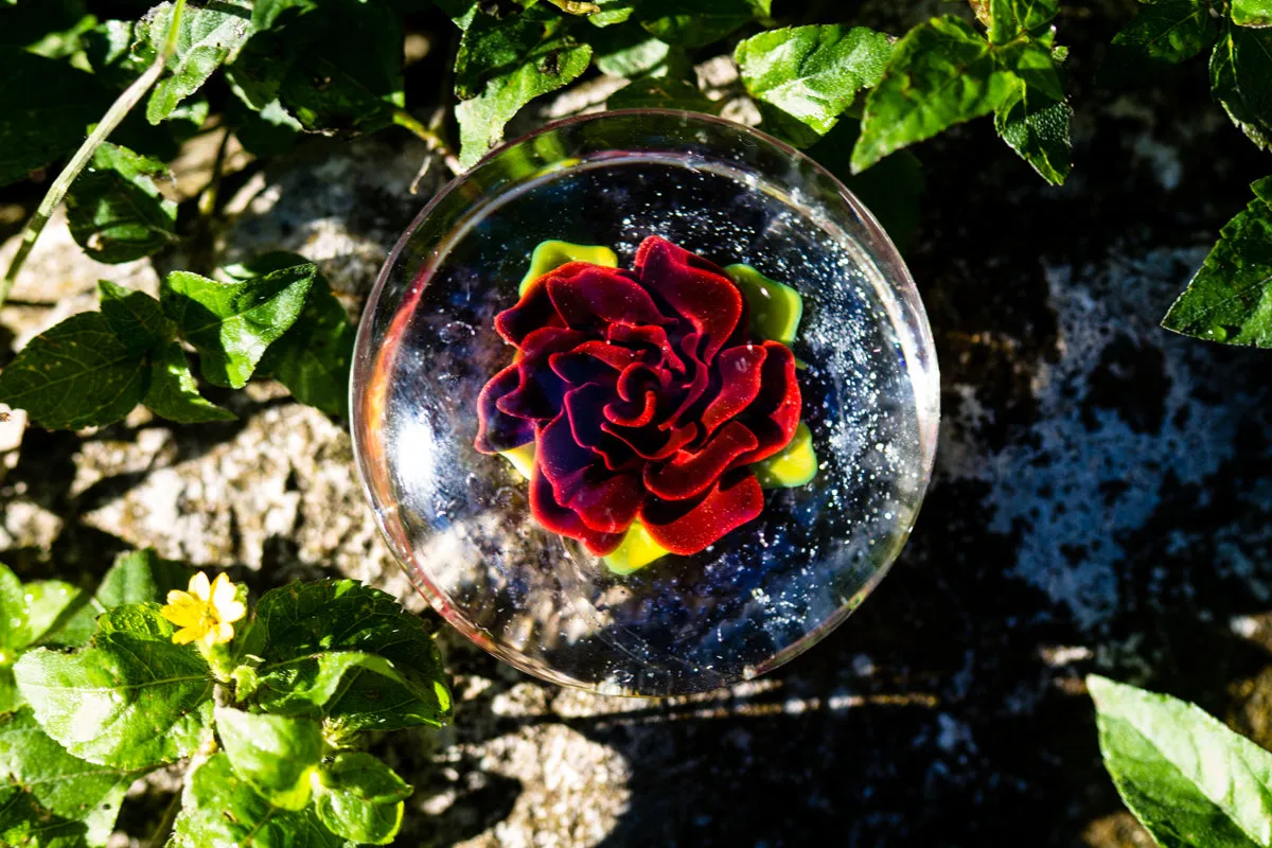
Ignore everything else; how wide is the shaded leaf at column 121, row 693 in m? Answer in JSON.

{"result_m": 0.021}

For my lab report, what is the width of the clear glass dome in m? Answer in JSON.

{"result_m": 0.083}

How wide should I open the fingers to get around the red glass rose in m? Answer in JSON.

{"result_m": 0.041}

What would the rose petal at column 692, row 290 measure tip to tip in m? Answer in JSON.

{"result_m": 0.017}

